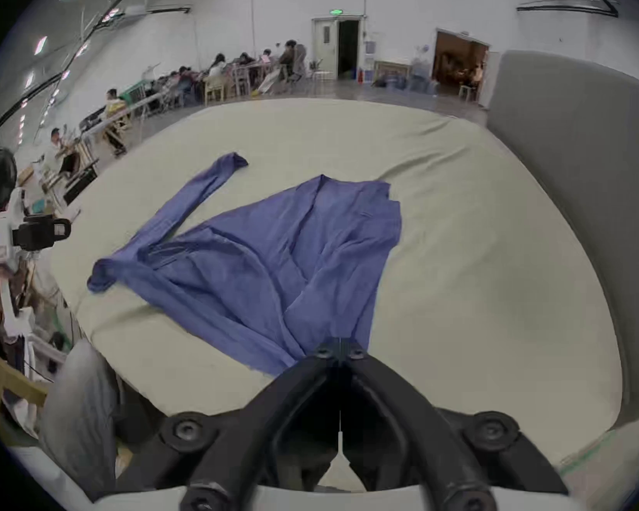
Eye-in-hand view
The depth of pixel 382,242 is 0.34 m.
The z-distance from the camera to pixel 159,300 is 0.28 m.
The depth at pixel 505,140 is 0.67 m.
In this image, the depth of pixel 233,84 is roughly 4.03 m.
Pixel 319,303 sits 0.28 m from the camera.
The vector from pixel 233,84 to pixel 180,347 has a length of 6.03 m.
